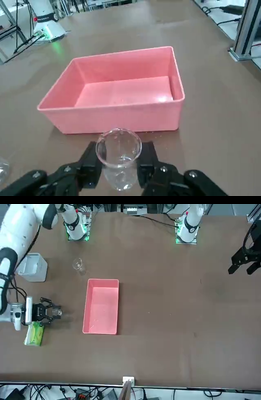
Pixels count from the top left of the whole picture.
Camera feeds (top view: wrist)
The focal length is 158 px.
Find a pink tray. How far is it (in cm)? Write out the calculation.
Position in the image: (122, 116)
Endpoints: (46, 93), (183, 88)
Span in the image = sqrt((183 - 46)^2 + (93 - 88)^2) = 137 px
Real span: about 32.0 cm
Depth = focal length * real span / span in the image = 158 * 32.0 / 137 = 36.9 cm
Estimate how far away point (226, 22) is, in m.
0.795
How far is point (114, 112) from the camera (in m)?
0.329
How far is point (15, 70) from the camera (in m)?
0.784
